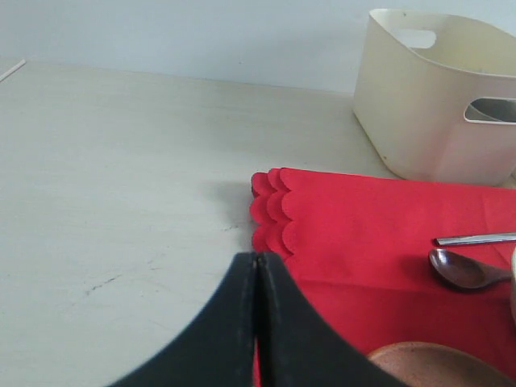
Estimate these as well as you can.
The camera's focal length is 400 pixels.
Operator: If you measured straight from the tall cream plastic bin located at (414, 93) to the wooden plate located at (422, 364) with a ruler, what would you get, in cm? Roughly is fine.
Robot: about 27 centimeters
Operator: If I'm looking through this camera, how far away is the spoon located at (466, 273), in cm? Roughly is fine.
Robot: about 35 centimeters
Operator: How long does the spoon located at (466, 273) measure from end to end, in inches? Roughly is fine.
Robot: about 2 inches
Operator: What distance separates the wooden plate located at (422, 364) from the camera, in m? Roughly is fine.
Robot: about 0.28 meters
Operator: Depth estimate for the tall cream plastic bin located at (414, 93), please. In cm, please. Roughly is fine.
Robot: about 43 centimeters
